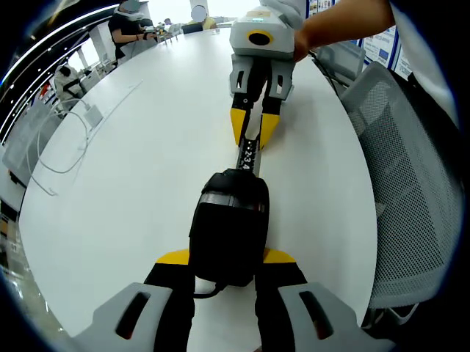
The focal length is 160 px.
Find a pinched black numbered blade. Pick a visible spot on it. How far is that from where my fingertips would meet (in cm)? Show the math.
Where the fingertips would meet: pixel (236, 251), depth ≈ 11.6 cm
Pinched black numbered blade: pixel (248, 161), depth ≈ 18.9 cm
Ahead = object depth − fingertip depth = 18.9 − 11.6 = 7.3 cm
Right of the fingertips ≈ 1.7 cm
Down from the fingertips ≈ -8.0 cm
Total distance = √(ahead² + right² + down²) = √(7.3² + 1.7² + (-8.0)²) = 11.0 cm
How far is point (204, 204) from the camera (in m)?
0.077
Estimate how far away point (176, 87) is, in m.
0.322
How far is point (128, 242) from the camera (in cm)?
15.5
